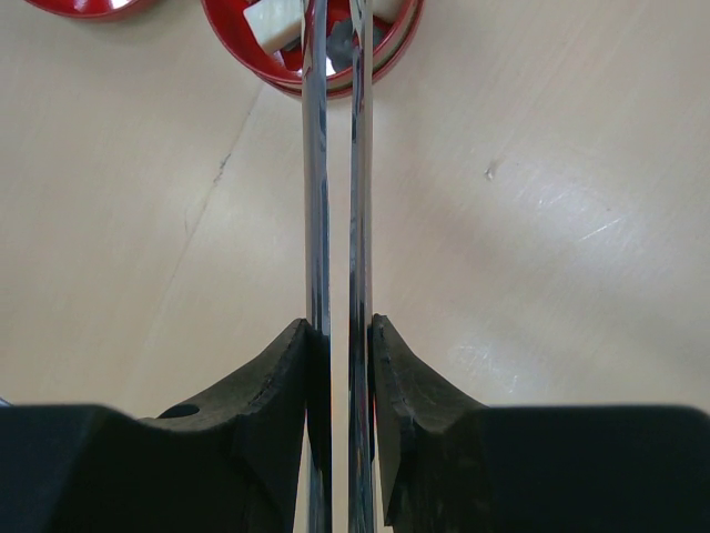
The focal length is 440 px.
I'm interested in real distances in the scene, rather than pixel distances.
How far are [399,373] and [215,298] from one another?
218 millimetres

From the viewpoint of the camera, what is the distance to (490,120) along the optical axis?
23.3cm

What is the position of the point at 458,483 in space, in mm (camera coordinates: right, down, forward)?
(9, 20, 40)

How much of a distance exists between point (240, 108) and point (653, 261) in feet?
0.81

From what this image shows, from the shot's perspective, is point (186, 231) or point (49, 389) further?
point (49, 389)

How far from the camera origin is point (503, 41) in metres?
0.22

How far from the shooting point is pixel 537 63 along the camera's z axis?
22.3 cm

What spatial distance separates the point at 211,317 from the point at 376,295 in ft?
0.37

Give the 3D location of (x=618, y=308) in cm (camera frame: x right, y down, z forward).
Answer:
(14.4, 2.1, 23.9)

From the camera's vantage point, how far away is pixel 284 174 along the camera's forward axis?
26.1 centimetres

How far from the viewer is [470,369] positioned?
0.26 meters

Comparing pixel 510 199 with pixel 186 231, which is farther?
pixel 186 231

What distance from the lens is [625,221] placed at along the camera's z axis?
0.754 ft

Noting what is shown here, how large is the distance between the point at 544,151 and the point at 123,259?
10.64 inches

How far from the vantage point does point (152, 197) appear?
0.28m

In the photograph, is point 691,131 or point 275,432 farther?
point 691,131

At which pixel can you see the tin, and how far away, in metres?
[388, 50], 0.215 metres

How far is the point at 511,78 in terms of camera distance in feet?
0.74
